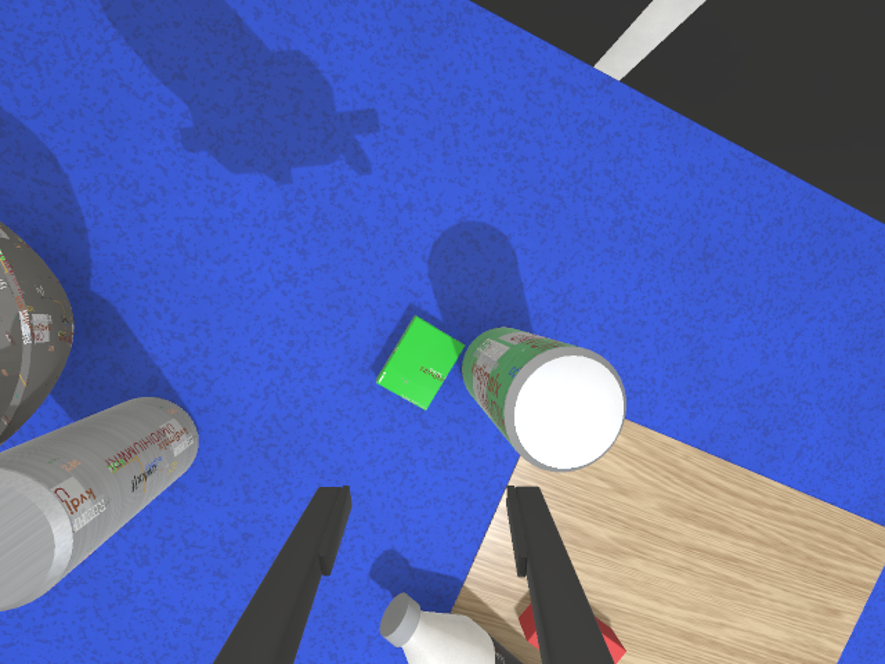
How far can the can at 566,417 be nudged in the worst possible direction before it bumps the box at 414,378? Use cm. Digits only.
0.5

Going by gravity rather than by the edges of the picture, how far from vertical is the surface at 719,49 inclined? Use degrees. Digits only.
0

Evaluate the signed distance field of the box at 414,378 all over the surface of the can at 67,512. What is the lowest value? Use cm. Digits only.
13.4

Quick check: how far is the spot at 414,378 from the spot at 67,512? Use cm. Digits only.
19.2

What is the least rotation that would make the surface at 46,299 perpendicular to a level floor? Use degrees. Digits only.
19

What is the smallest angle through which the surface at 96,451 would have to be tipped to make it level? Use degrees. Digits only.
90

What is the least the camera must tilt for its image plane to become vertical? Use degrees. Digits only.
80

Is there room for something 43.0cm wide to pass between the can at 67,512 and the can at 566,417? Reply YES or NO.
NO

